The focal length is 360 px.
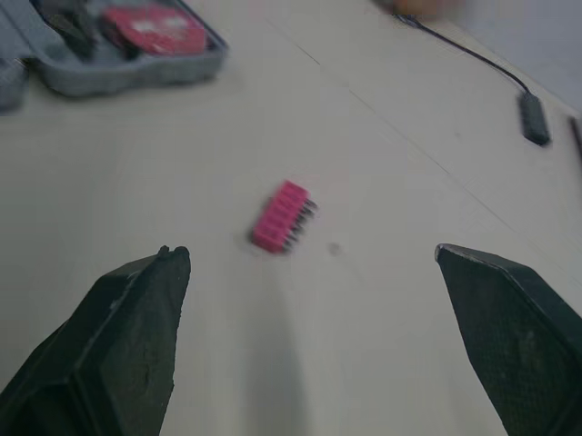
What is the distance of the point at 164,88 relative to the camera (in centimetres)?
24.1

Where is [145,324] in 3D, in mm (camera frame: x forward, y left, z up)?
(67, 28, -20)

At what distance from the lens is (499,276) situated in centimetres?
7.1

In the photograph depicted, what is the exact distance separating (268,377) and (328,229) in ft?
0.300

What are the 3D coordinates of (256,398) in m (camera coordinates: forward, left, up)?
(0.138, 0.013, -0.070)

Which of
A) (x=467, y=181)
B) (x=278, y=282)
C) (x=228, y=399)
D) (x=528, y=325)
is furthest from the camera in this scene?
(x=467, y=181)

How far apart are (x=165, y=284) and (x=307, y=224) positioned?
13.1cm

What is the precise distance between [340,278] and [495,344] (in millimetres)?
117

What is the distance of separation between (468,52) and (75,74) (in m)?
0.549

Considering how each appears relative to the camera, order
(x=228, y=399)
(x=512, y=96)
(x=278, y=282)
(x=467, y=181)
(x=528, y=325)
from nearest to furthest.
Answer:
1. (x=528, y=325)
2. (x=228, y=399)
3. (x=278, y=282)
4. (x=467, y=181)
5. (x=512, y=96)

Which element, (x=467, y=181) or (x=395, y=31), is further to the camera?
(x=395, y=31)

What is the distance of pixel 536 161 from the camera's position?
0.376m

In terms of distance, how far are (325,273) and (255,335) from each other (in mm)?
52

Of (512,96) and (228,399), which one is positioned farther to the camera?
(512,96)

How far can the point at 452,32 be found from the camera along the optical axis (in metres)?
0.573

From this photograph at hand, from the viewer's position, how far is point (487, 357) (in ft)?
0.249

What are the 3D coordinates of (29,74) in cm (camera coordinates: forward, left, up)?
(19.8, 14.5, 7.9)

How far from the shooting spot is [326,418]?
0.142 m

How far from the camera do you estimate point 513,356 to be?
2.64 inches

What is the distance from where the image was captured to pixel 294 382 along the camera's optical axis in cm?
14.7

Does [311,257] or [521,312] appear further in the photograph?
[311,257]

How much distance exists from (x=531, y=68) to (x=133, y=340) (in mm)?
681

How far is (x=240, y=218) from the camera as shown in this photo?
0.632 ft
